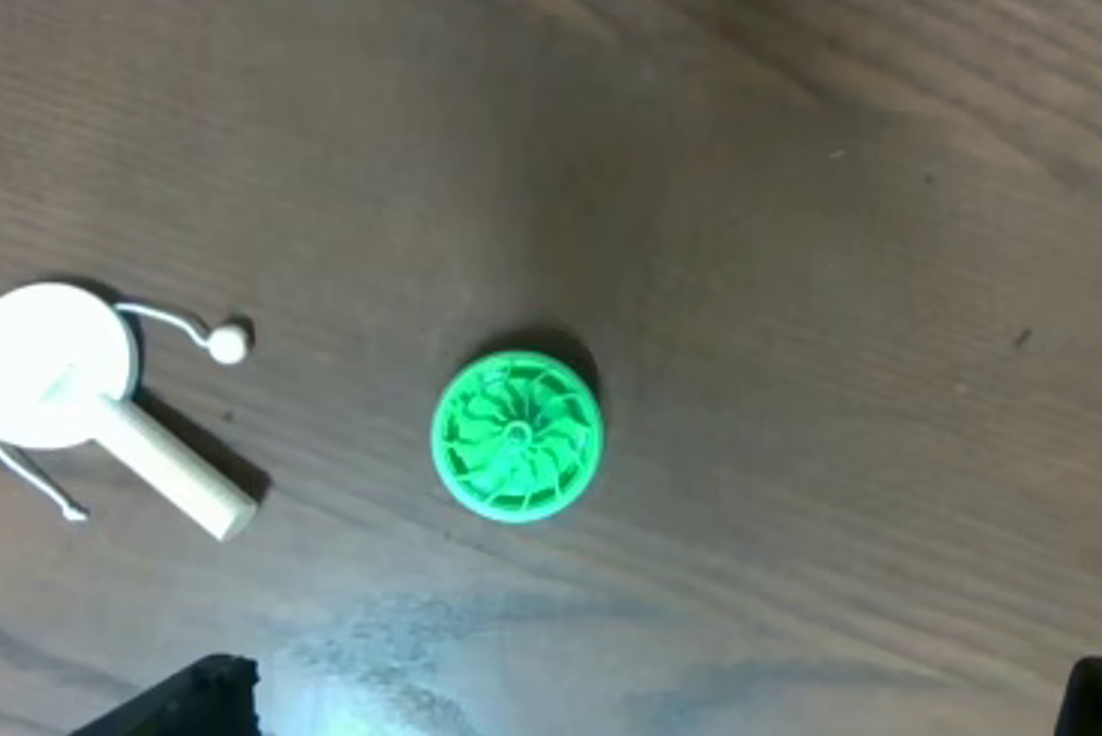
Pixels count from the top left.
Question: 9 cm wide hole, the green round toy pass or not
True or false?
Answer: True.

